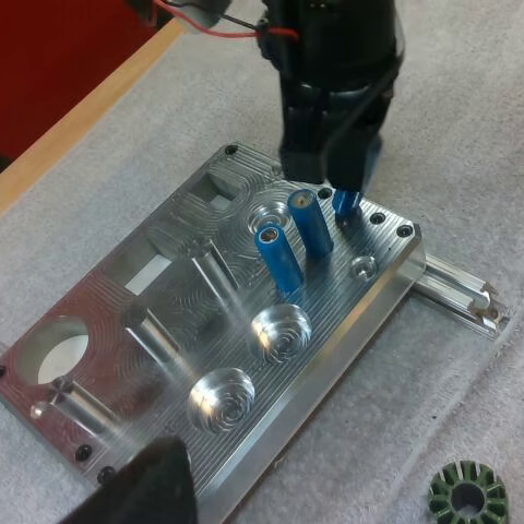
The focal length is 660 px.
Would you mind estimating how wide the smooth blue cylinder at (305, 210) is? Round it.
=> Approx. 2 centimetres.
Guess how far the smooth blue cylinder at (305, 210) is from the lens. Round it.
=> Approx. 40 centimetres.
